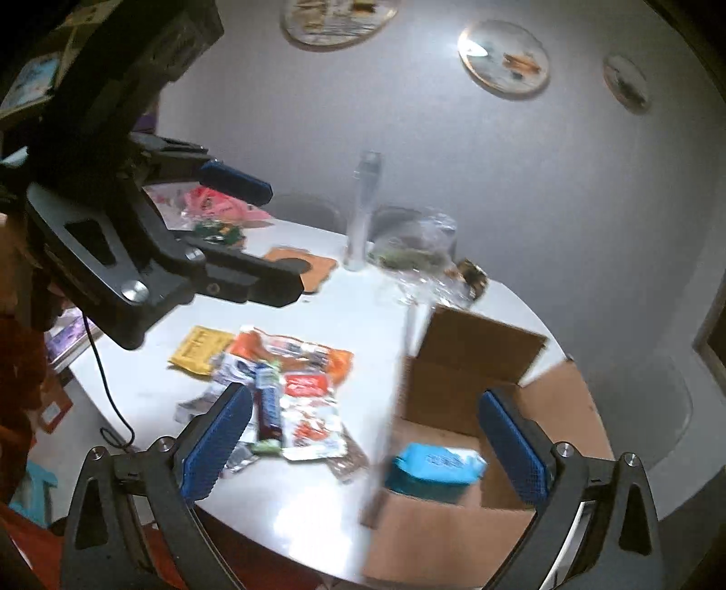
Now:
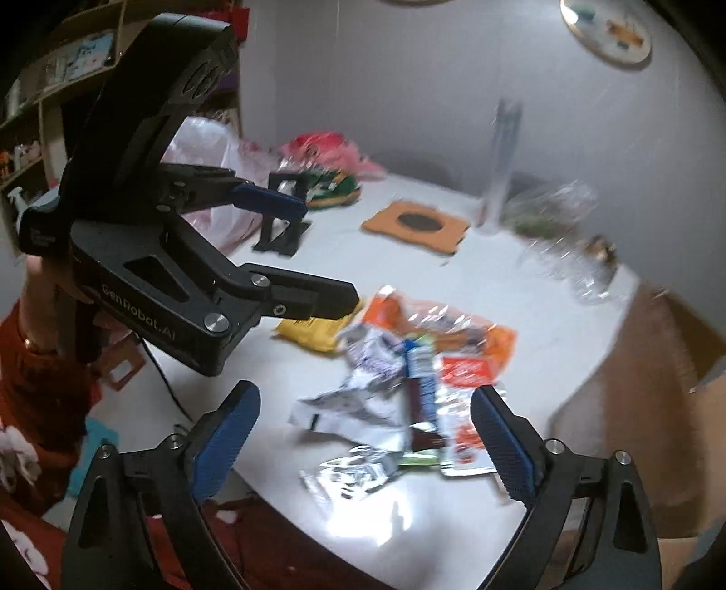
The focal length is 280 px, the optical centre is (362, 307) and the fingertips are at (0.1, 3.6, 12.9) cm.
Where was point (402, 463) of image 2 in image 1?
[254, 450]
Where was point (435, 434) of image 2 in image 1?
[277, 428]
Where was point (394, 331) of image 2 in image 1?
[252, 357]
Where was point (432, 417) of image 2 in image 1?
[273, 416]
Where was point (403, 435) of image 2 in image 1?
[255, 431]
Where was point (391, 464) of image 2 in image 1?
[249, 451]
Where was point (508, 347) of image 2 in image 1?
[345, 366]
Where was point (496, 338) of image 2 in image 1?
[335, 359]
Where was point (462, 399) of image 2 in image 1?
[302, 404]
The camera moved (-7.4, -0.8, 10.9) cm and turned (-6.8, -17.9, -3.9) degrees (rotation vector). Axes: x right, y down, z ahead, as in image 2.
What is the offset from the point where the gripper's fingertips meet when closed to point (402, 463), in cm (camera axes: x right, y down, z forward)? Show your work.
In image 1: (254, 450)
Lens distortion: too large to triangulate
Depth by eye ≈ 20.7 cm
Right of the camera ≈ 3.4 cm
Down from the camera ≈ 13.1 cm
From the fingertips = (right, down, depth) - fingertips = (3.4, 13.1, 20.7) - (0.1, 3.6, 12.9) = (3.3, 9.5, 7.8) cm
Is that point where the fingertips would close? no
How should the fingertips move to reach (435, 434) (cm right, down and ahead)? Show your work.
In image 1: (277, 428)
Lens distortion: too large to triangulate
Depth by eye ≈ 20.8 cm
Right of the camera ≈ 6.0 cm
Down from the camera ≈ 10.5 cm
From the fingertips = (right, down, depth) - fingertips = (6.0, 10.5, 20.8) - (0.1, 3.6, 12.9) = (5.9, 6.9, 7.9) cm
Is that point where the fingertips would close? no
